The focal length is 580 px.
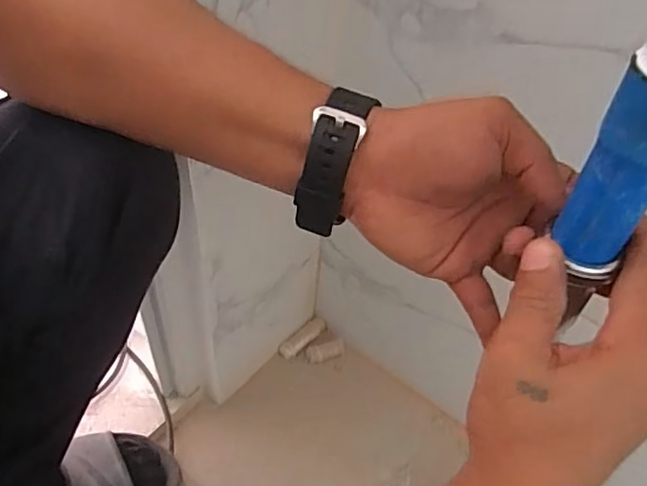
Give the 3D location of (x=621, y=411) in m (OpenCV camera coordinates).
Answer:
(0.123, 0.071, 0.237)

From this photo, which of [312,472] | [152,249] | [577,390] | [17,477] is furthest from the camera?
[312,472]

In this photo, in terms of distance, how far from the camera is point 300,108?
12.08 inches

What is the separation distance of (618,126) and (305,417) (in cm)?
56.0

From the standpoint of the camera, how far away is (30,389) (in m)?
0.391

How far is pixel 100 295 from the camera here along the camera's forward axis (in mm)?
373

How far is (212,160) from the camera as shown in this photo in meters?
0.335

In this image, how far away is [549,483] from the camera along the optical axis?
0.239 m

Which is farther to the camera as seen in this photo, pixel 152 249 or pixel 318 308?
pixel 318 308

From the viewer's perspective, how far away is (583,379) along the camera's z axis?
0.239 meters

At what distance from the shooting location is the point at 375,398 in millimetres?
728

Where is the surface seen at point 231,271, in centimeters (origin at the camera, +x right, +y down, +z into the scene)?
(-9.3, 3.4, 57.7)

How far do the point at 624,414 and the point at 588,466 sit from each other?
0.027 m

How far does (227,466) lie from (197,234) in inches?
12.10

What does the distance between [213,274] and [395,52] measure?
252 mm

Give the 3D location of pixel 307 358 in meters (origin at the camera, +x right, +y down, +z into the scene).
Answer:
(-0.023, 0.162, 0.771)

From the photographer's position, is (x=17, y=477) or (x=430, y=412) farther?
(x=430, y=412)

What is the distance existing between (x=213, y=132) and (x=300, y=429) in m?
0.482

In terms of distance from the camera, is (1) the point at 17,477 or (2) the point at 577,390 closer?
(2) the point at 577,390

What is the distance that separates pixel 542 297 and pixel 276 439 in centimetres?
50.0

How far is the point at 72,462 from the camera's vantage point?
1.862 ft

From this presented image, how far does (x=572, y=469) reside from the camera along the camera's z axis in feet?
0.784

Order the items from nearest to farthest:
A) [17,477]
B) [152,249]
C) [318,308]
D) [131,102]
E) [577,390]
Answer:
1. [577,390]
2. [131,102]
3. [152,249]
4. [17,477]
5. [318,308]
